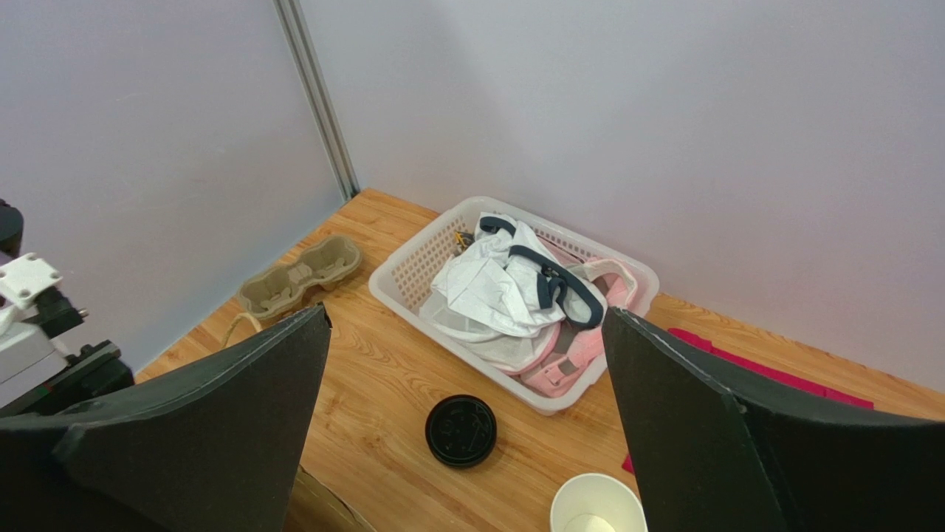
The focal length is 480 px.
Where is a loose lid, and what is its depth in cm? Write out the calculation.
Position in the image: (461, 430)
Edges: (461, 394), (461, 468)
Size in pixels = 468 − 394 = 74 px
Actual size ≈ 9.0 cm
Depth = focal length × actual size / size in pixels = 480 × 9.0 / 74 = 58.4 cm
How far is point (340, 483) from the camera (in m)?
0.601
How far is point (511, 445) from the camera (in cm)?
61.0
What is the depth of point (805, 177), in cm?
52.2
